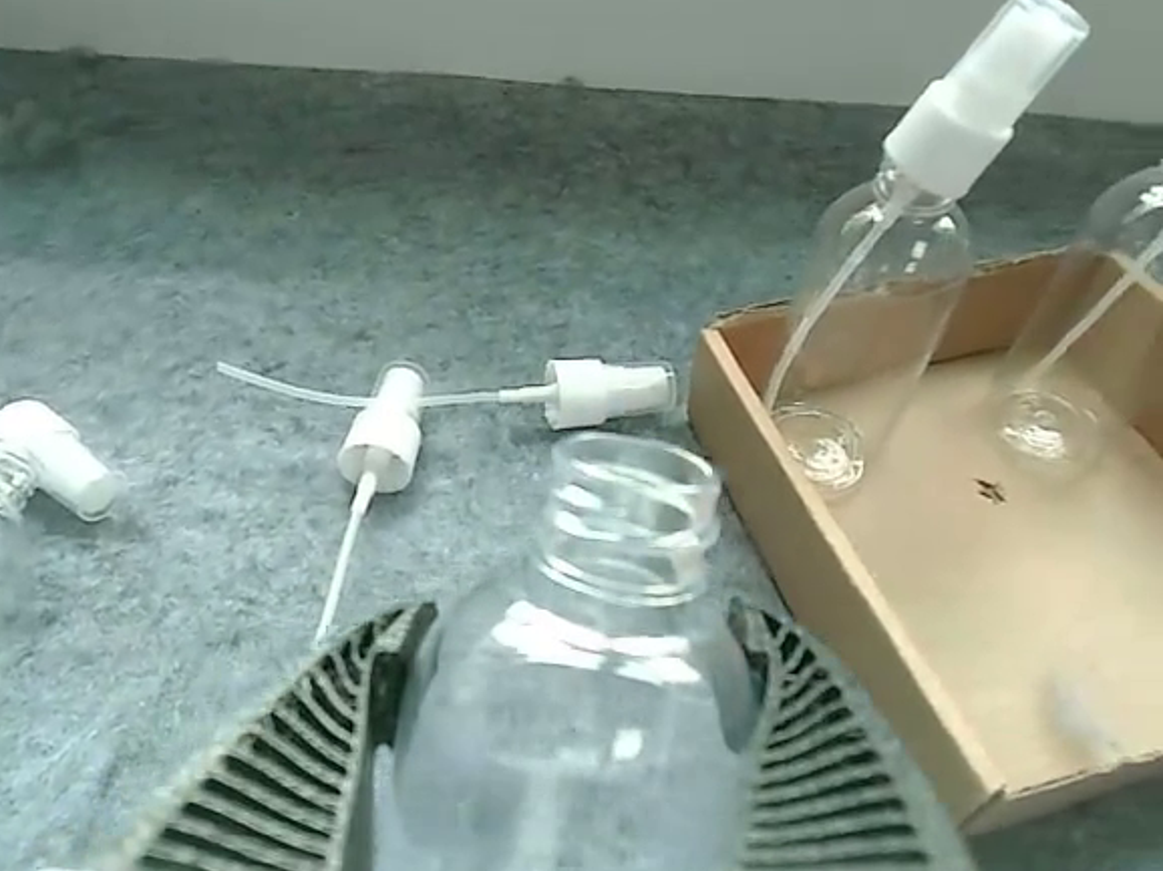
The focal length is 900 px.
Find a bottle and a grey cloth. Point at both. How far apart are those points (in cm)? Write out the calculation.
Bottle: pixel (892, 262), depth ≈ 23.1 cm
Grey cloth: pixel (101, 228), depth ≈ 37.3 cm
Gap across the image ≈ 27.3 cm
Depth gap = 37.3 - 23.1 = 14.2 cm
Straight-line distance = √(gap across the image² + depth gap²) = √(27.3² + 14.2²) = 30.8 cm
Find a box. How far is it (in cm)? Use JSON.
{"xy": [986, 594], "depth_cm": 27.0}
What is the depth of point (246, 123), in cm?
42.5
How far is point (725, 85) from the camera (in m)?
0.45
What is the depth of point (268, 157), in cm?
40.8
